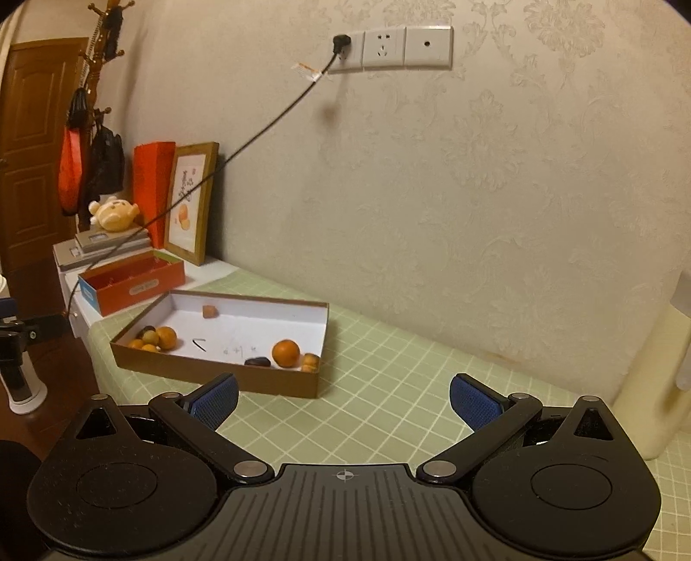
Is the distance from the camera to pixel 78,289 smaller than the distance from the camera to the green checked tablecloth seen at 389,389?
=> No.
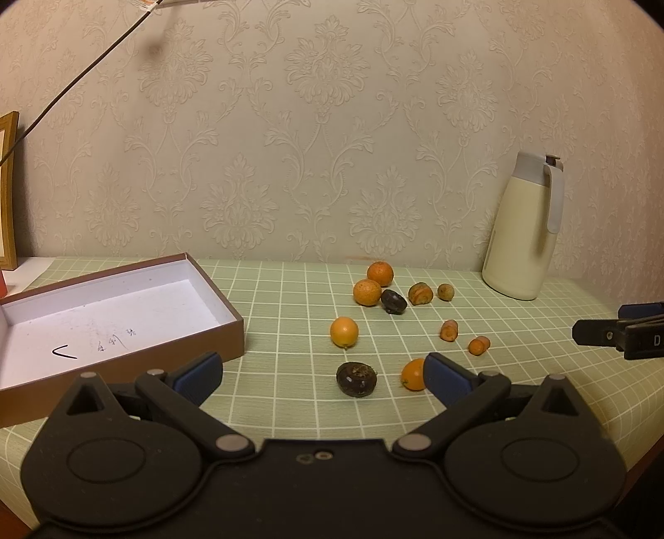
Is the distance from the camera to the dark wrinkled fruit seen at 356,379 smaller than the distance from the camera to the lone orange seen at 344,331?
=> Yes.
